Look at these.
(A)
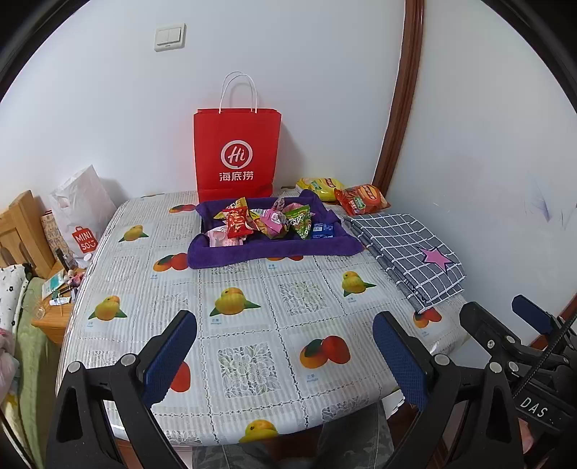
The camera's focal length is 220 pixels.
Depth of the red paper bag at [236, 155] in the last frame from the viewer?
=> 21.3 inches
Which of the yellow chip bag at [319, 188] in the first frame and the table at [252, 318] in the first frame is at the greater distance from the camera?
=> The yellow chip bag
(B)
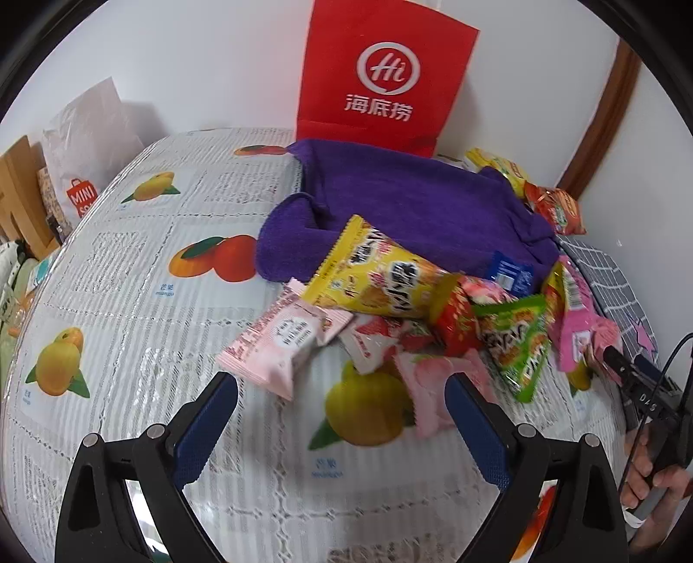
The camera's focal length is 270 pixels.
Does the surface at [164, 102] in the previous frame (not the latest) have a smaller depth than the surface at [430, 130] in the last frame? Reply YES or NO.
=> NO
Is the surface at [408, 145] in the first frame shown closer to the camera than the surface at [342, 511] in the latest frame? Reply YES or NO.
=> NO
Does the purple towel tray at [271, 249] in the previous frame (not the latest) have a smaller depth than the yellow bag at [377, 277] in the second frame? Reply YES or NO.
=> NO
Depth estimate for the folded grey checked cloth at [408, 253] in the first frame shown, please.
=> 19.6 inches
